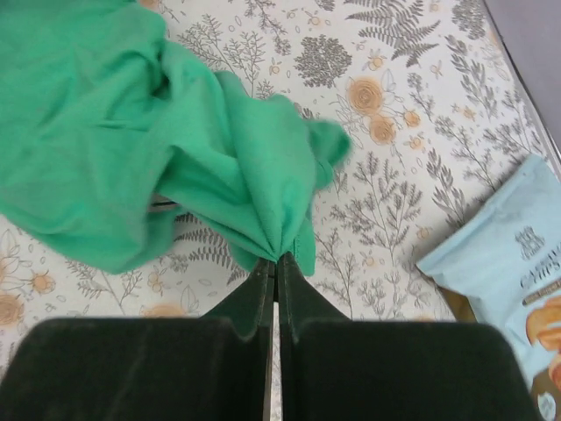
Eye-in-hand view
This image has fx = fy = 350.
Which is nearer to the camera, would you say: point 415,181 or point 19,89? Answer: Point 19,89.
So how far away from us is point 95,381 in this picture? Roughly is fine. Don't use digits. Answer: Three centimetres.
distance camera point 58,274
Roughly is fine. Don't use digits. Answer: Thirty-two centimetres.
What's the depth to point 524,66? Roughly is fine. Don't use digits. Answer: Forty centimetres.
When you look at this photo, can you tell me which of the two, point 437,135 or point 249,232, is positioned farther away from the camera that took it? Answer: Point 437,135.
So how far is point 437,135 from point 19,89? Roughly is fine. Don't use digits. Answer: Forty centimetres.
